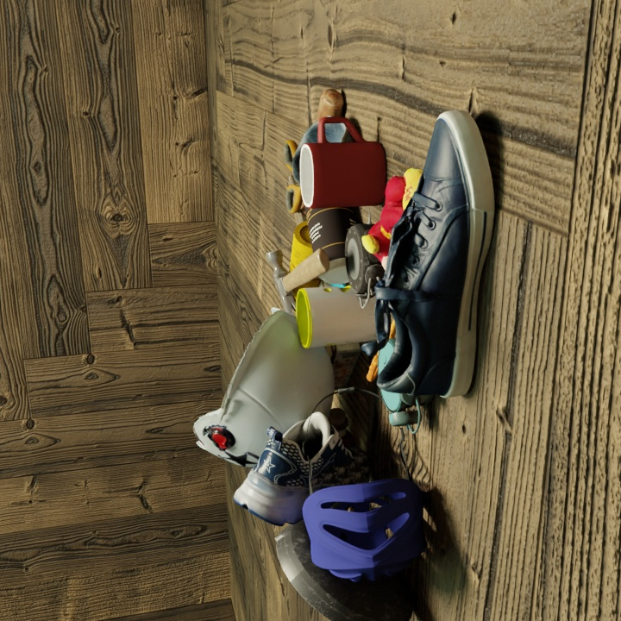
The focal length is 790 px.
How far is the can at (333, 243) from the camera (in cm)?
115.5
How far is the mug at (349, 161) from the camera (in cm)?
103.6
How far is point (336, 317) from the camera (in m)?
1.057
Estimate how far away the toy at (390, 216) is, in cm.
89.0
